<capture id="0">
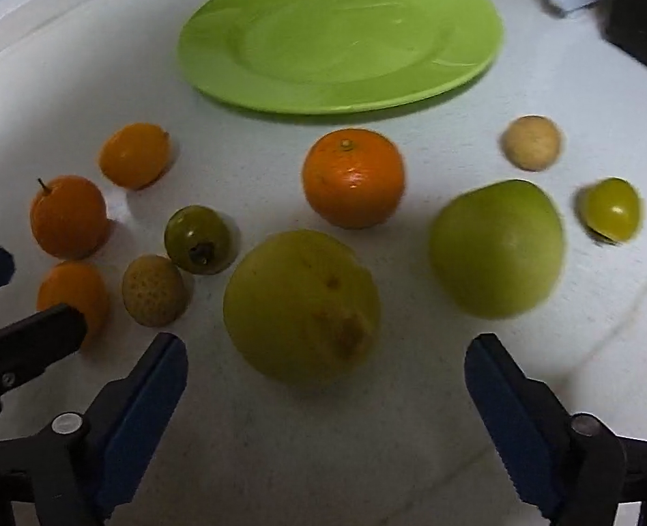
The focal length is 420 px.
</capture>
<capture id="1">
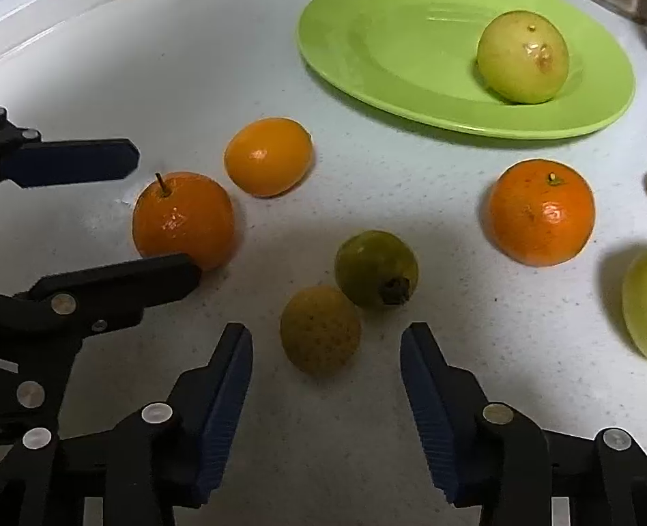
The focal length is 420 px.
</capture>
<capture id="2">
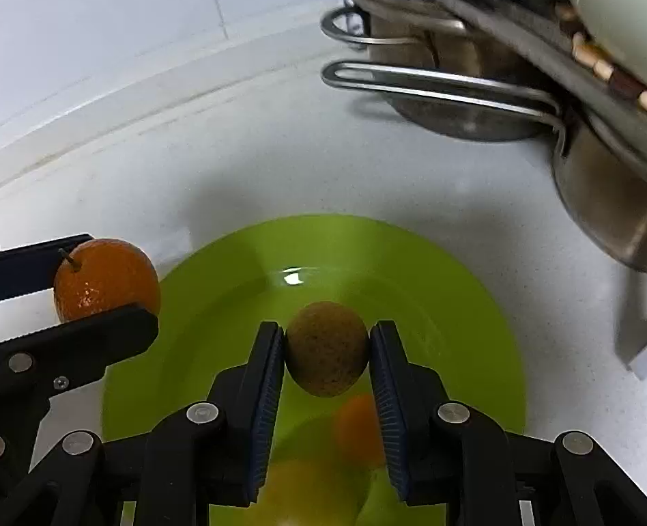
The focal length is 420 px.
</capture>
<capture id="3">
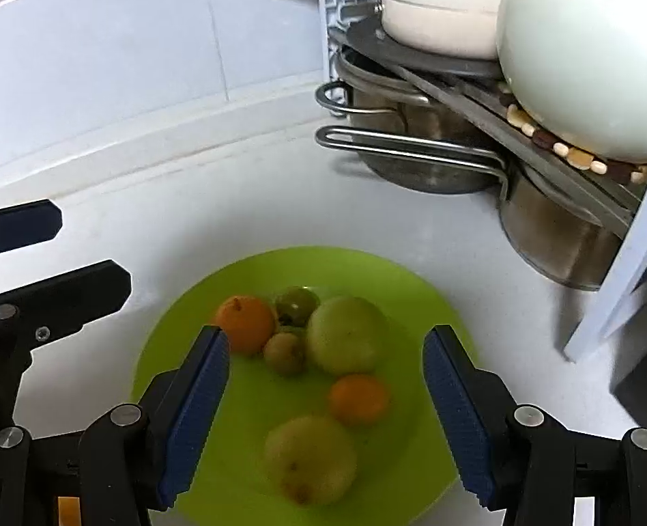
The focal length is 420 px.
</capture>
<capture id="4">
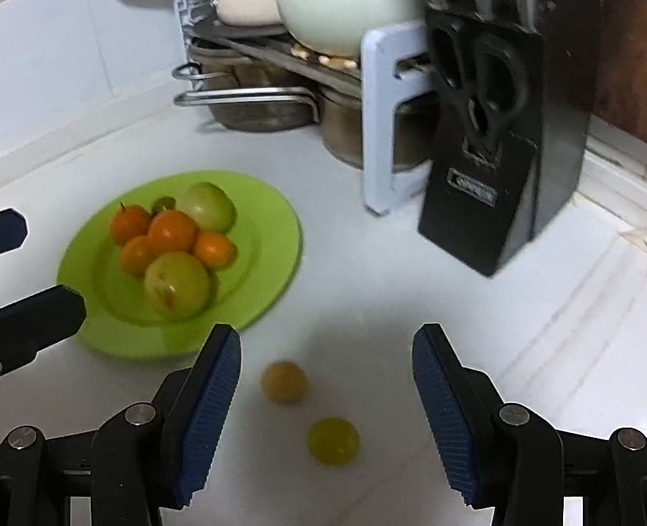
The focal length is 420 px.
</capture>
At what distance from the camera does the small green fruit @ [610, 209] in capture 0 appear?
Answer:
14.6 cm
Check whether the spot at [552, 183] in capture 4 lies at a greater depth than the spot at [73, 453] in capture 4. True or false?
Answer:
True
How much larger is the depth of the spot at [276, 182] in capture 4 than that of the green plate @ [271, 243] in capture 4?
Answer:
8.7 cm
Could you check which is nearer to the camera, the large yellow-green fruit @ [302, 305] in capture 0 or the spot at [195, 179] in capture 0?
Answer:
The large yellow-green fruit @ [302, 305] in capture 0
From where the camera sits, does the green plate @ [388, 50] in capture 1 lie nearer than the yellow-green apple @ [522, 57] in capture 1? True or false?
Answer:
False
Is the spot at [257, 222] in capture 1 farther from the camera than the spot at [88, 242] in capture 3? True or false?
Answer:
False
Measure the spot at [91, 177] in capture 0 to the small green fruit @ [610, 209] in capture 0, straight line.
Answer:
26.6 cm
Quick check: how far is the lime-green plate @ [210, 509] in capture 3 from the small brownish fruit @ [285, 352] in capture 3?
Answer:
10.7 cm
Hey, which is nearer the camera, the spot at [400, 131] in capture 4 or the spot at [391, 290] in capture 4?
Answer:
The spot at [391, 290] in capture 4
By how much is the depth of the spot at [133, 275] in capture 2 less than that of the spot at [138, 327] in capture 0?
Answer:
3.1 cm
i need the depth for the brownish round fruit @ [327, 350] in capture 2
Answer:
11.2 cm
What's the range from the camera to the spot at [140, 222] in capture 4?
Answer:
34.8 cm
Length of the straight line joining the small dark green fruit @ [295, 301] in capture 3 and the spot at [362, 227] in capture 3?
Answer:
11.6 cm
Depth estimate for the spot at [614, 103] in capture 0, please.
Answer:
20.6 cm
